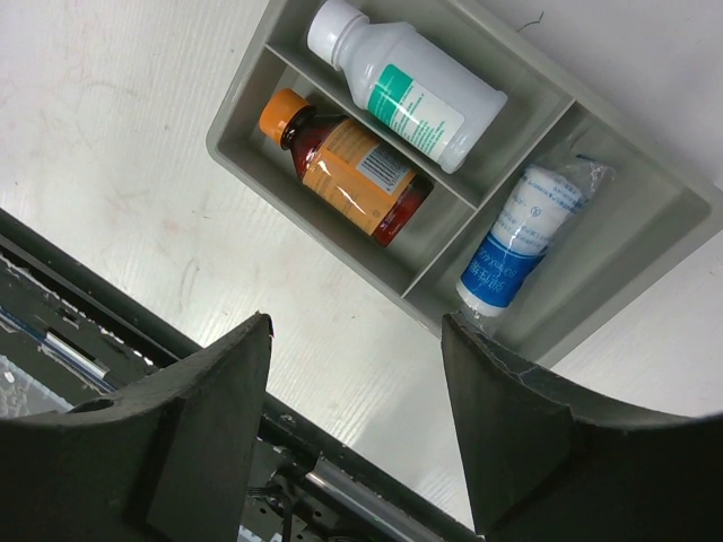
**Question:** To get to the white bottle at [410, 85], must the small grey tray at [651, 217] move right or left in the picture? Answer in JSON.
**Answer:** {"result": "left"}

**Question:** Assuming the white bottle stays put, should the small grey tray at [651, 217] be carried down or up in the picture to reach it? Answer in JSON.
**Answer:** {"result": "up"}

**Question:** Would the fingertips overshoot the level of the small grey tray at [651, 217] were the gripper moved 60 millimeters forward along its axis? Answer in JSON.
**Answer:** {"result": false}

